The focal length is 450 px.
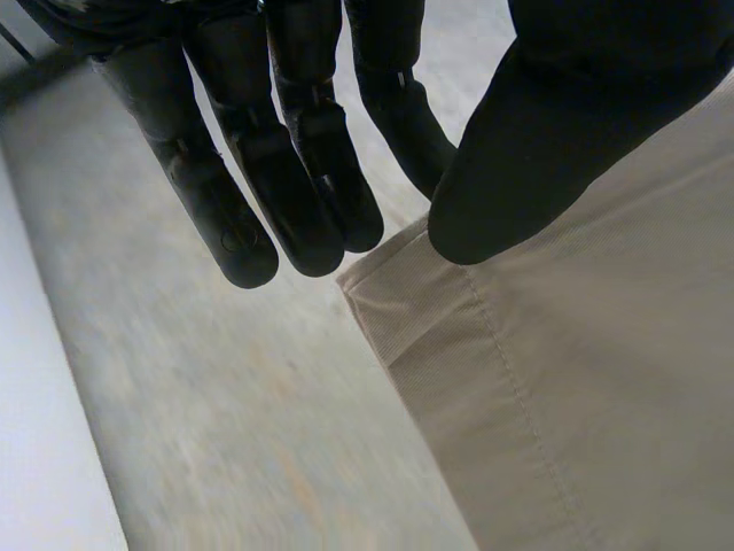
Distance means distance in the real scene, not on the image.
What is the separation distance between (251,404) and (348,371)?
14.3cm

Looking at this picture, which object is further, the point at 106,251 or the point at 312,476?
the point at 106,251

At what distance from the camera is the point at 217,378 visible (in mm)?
654

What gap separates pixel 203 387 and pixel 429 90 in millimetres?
660

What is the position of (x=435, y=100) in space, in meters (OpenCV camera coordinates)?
(0.126, -0.335, 0.840)

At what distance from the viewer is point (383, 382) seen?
60.1 centimetres

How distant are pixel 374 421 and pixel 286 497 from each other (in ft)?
0.47

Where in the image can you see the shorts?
(575, 402)

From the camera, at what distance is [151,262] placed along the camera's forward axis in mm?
772

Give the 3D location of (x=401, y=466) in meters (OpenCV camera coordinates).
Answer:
(0.042, 0.231, 0.554)

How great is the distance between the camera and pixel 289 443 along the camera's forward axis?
59.2 cm

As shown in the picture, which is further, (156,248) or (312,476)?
(156,248)

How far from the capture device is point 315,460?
0.58 metres

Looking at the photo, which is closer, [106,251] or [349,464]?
[349,464]

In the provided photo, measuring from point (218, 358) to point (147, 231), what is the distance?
303 mm

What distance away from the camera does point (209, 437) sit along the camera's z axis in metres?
0.62

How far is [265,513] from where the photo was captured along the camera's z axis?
1.839 ft

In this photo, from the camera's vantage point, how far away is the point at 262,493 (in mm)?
572
